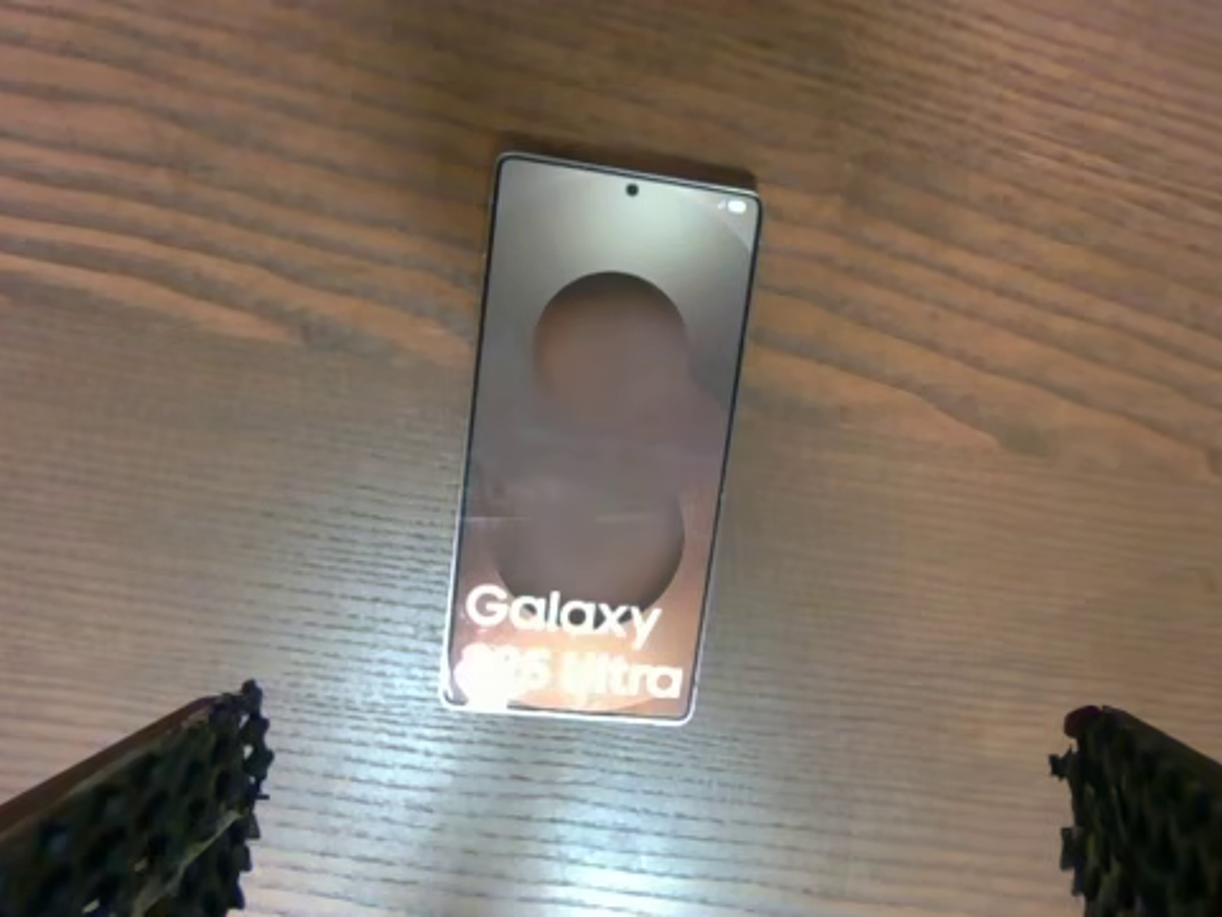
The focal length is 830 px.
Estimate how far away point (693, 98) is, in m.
0.24
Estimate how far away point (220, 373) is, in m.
0.23
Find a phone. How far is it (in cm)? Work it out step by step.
Pixel: (622, 245)
Opposite edges: (556, 714), (632, 172)
Apparent span = sqrt((632 - 556)**2 + (714 - 172)**2) = 547 px
Actual span ~ 16.0 cm
Distance from the camera = focal length * actual span / apparent span = 830 * 16.0 / 547 = 24.3 cm
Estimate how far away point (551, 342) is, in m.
0.24
